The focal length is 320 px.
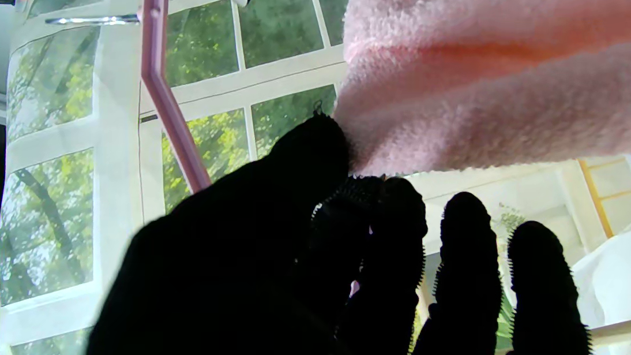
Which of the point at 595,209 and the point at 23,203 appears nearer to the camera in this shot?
the point at 595,209

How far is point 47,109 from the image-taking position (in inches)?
27.24

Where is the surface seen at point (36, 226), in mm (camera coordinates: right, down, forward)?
(-521, 91, 624)

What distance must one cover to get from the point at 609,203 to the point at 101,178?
0.898 meters

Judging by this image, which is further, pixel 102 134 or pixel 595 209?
pixel 102 134

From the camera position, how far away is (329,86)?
0.603m

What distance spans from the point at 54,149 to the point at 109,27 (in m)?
0.295

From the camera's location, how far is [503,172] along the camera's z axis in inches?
20.28

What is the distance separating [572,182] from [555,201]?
4.5cm

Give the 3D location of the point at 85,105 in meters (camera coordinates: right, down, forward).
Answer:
(-0.473, -0.149, 0.678)

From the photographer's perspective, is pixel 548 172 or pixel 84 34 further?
pixel 84 34

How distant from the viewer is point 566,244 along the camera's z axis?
18.93 inches

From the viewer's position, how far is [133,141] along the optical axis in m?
0.637

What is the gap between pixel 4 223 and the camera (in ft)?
2.100

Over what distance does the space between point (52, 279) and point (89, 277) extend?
7.4cm

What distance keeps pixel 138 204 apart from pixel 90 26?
46.0 cm

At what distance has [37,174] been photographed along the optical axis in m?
0.652

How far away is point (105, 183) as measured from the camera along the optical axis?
620 millimetres

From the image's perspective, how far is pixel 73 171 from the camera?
2.101 feet

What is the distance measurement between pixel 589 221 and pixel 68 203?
92.1 cm

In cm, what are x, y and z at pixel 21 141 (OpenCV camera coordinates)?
(-60.3, -7.5, 68.2)
